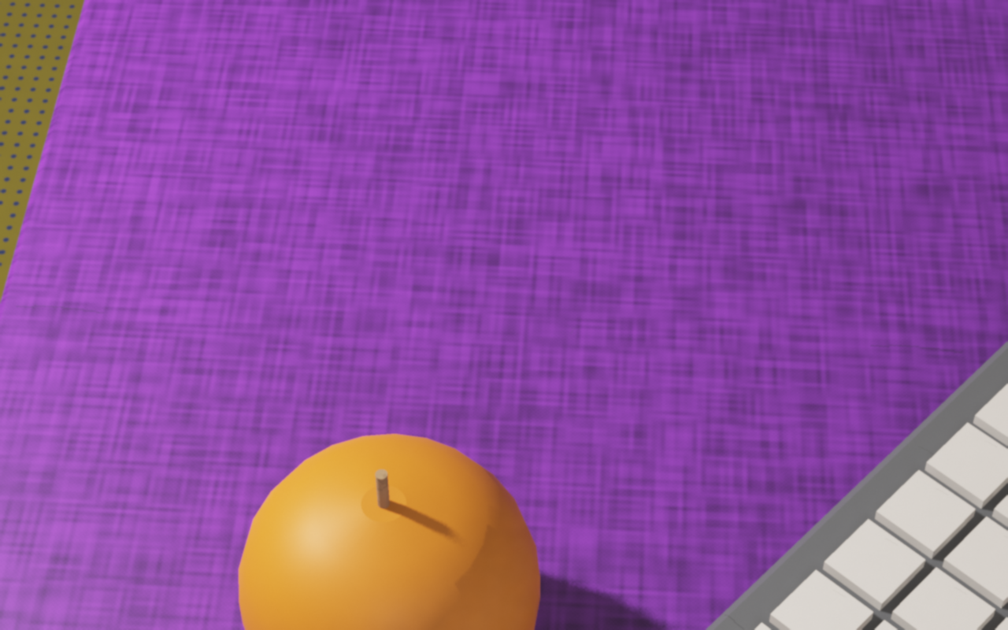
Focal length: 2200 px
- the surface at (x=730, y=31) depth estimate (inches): 24.8
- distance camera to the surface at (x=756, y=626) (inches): 19.0
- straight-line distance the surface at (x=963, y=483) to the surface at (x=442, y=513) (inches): 5.1
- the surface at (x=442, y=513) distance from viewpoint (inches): 17.7
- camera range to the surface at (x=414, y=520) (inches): 17.6
